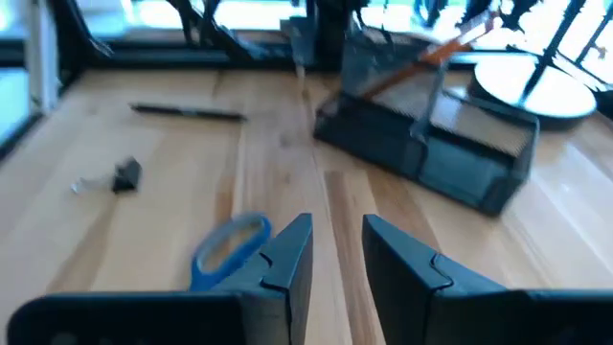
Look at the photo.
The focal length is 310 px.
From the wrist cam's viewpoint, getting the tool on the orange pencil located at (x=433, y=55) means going up.
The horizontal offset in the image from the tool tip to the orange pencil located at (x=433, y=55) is 10.0 centimeters to the right.
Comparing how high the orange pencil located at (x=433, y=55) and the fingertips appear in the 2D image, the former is higher.
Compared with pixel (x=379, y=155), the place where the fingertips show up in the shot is lower.
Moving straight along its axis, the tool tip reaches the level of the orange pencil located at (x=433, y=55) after 21.1 centimeters.
